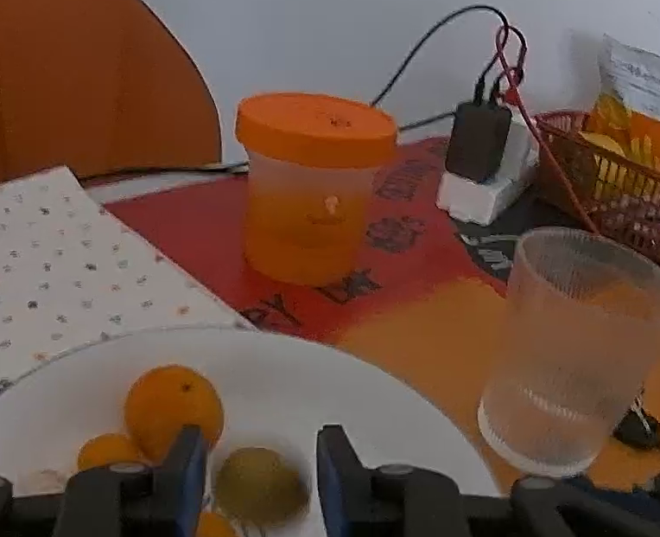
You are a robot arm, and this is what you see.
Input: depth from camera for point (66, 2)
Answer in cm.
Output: 63
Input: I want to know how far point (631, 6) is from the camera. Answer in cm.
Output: 59
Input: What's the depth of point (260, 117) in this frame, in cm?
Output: 37
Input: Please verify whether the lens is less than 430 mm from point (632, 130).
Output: No
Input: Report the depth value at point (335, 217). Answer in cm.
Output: 39
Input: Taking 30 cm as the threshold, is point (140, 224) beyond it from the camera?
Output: Yes
